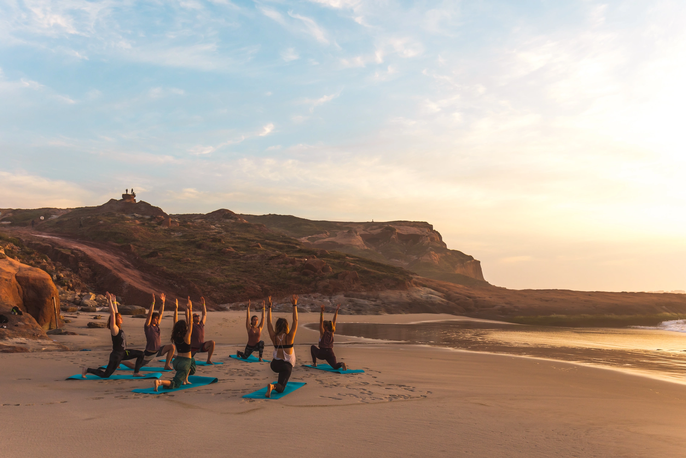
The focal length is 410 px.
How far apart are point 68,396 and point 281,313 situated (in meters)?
27.8

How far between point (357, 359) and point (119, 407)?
782 centimetres

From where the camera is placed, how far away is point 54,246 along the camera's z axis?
44000 mm

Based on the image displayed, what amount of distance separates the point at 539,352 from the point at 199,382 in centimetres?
1435

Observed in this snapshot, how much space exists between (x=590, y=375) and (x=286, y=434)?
985cm

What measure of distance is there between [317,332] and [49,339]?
44.0ft

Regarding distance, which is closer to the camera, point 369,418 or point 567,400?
point 369,418

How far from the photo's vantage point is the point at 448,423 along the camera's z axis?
595cm

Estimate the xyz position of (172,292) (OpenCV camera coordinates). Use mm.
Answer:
(-17284, 6424, 41781)

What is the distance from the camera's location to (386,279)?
55750mm

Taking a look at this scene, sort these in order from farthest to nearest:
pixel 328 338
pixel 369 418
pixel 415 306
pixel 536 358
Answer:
pixel 415 306, pixel 536 358, pixel 328 338, pixel 369 418

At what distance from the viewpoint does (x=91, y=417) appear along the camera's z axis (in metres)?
5.65

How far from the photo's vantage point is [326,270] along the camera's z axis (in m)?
53.9

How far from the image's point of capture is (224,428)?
17.7 feet

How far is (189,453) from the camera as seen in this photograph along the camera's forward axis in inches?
176

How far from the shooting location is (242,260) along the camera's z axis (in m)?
55.8

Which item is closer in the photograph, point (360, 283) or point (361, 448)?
point (361, 448)

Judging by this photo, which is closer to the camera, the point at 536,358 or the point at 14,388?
the point at 14,388

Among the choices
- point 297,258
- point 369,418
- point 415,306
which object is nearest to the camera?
point 369,418

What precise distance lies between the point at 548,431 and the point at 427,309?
147 feet

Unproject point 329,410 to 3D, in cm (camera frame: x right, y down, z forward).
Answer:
(-21, 284, 645)

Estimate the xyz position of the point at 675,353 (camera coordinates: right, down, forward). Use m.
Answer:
(14.71, 5.51, 18.27)

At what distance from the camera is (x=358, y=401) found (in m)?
7.18
